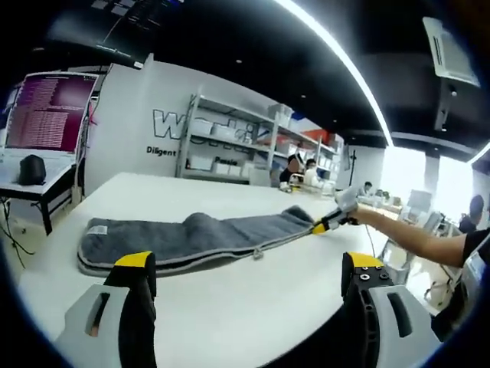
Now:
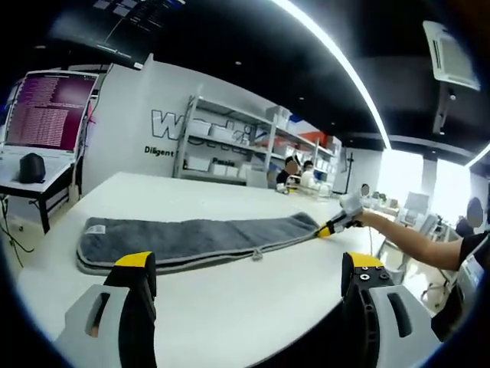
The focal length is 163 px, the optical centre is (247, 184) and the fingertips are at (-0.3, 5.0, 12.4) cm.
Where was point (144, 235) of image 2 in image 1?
[146, 236]
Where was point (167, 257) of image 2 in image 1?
[168, 257]
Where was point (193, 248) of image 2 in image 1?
[194, 248]
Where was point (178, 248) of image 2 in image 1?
[180, 248]
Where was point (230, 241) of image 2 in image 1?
[230, 239]
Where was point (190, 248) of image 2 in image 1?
[191, 248]
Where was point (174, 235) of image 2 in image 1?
[176, 235]
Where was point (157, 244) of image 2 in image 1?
[158, 245]
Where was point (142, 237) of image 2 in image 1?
[144, 237]
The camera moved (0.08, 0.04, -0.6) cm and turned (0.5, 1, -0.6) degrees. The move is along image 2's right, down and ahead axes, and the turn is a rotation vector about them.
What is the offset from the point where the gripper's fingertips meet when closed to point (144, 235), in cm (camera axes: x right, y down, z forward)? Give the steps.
Match in image 1: (146, 236)
Lens distortion: too large to triangulate
Estimated depth ≈ 27.3 cm
Right of the camera ≈ -21.3 cm
Down from the camera ≈ 10.6 cm
Offset = (right, down, depth) - fingertips = (-21.3, 10.6, 27.3) - (-0.3, 5.0, 12.4) = (-21.0, 5.6, 14.9) cm
Between the fingers? no
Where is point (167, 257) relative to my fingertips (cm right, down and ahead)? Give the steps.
Match in image 1: (168, 257)
Lens distortion: too large to triangulate
Estimated depth ≈ 23.3 cm
Right of the camera ≈ -13.8 cm
Down from the camera ≈ 12.5 cm
Offset = (right, down, depth) - fingertips = (-13.8, 12.5, 23.3) - (-0.3, 5.0, 12.4) = (-13.5, 7.5, 10.9) cm
Between the fingers? no
